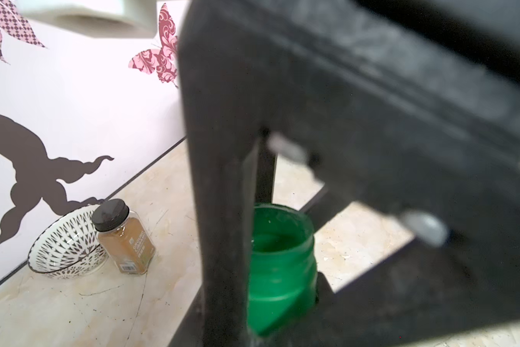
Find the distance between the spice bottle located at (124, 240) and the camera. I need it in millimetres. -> About 343 mm
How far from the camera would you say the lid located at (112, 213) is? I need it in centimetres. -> About 34.2 cm
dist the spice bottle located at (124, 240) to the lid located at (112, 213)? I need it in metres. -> About 0.038 m
